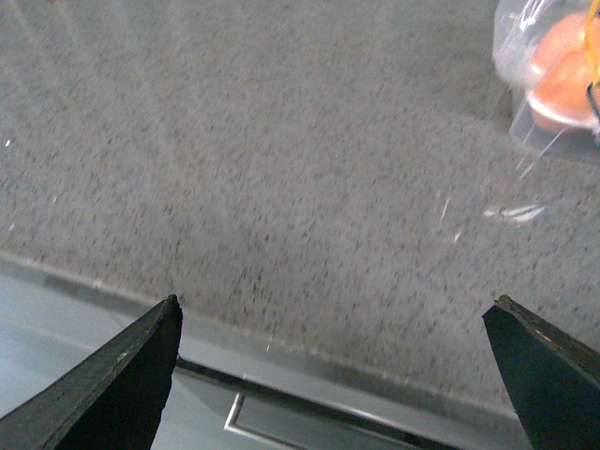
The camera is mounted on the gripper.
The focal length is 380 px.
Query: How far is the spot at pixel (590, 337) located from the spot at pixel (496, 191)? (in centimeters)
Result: About 9.9 centimeters
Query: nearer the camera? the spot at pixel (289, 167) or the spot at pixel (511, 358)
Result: The spot at pixel (511, 358)
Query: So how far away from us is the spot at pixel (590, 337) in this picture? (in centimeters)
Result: About 18.8 centimeters
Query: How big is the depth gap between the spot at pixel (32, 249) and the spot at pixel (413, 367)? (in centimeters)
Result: About 4.3 centimeters
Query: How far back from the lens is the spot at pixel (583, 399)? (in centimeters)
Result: About 7.1 centimeters
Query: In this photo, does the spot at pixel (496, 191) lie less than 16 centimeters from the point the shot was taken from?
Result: Nope
